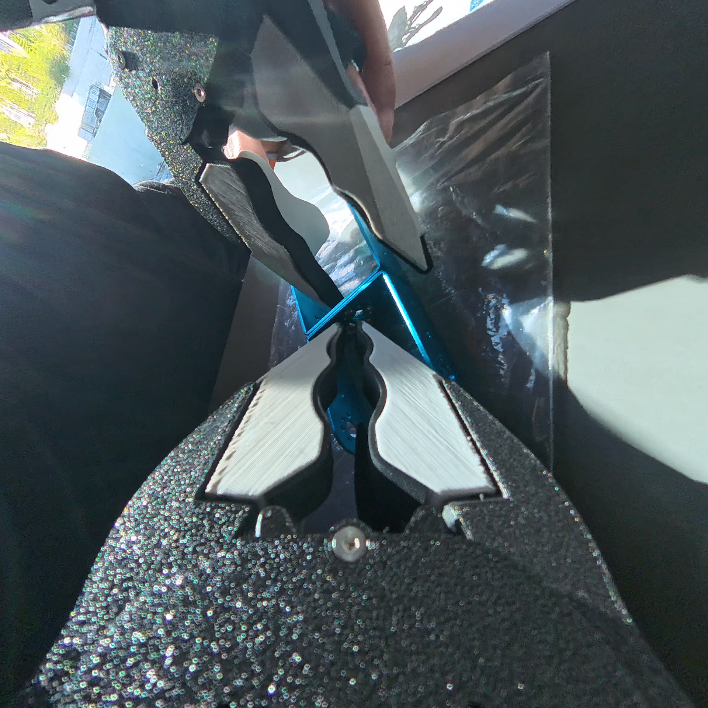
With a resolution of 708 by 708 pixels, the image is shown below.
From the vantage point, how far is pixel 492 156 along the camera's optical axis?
0.132 metres

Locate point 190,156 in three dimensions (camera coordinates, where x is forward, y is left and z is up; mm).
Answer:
(139, 76, 92)

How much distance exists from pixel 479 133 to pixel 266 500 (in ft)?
0.562

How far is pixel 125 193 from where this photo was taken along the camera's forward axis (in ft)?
0.936

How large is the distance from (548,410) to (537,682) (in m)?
0.080

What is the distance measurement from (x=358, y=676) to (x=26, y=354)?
0.280m

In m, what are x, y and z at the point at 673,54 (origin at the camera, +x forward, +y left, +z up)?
(0.097, -0.104, 0.098)

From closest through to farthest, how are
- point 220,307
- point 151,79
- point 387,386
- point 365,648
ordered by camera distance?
point 365,648, point 387,386, point 151,79, point 220,307

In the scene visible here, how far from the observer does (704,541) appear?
0.245ft

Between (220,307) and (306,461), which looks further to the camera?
(220,307)

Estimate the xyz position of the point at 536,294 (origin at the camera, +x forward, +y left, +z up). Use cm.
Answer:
(11.1, -6.8, 2.2)

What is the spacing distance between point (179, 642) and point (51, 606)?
10.60 inches

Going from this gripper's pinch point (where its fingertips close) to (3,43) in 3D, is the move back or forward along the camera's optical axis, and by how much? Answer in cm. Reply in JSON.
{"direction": "forward", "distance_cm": 259.9}

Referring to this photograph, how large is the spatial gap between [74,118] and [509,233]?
464.7 cm

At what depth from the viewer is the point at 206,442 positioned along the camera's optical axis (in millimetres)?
75

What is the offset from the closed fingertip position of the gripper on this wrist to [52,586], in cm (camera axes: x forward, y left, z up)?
(4.8, 20.2, -17.2)

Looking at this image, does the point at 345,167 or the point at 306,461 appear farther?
the point at 345,167

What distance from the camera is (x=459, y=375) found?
4.86 inches

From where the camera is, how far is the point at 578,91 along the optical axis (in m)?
0.114

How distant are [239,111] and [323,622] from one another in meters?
0.173

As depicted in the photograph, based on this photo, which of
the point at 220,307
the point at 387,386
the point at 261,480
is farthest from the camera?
the point at 220,307

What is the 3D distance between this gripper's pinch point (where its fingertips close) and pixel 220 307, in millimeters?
207

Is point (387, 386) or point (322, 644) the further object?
point (387, 386)

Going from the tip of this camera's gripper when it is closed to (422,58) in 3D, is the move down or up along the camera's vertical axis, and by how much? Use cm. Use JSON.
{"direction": "up", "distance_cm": 15.3}

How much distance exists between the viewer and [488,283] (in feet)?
0.404

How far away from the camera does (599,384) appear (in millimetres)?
94

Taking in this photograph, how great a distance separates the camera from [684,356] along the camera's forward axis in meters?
0.083
